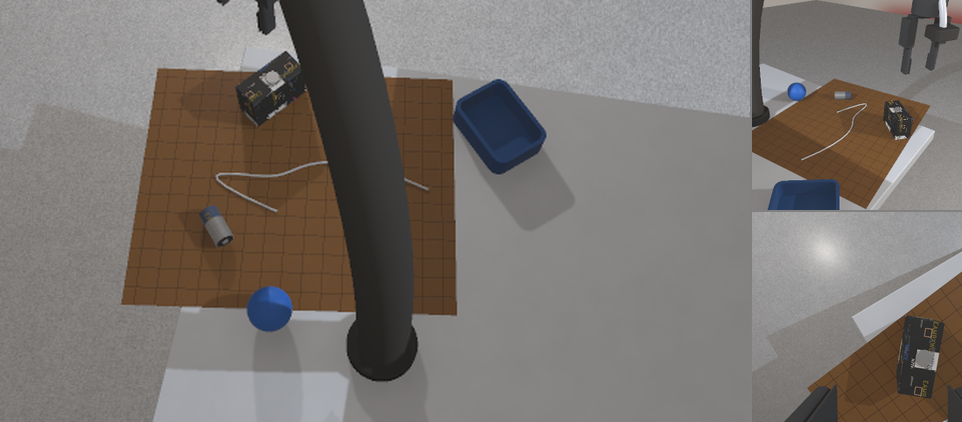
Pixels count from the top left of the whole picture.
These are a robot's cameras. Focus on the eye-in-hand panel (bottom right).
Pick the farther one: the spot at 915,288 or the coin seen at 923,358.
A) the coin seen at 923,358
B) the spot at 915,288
B) the spot at 915,288
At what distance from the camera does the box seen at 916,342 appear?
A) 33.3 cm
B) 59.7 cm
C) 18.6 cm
C) 18.6 cm
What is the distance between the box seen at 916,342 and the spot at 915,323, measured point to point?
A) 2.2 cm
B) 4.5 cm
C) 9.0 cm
A) 2.2 cm
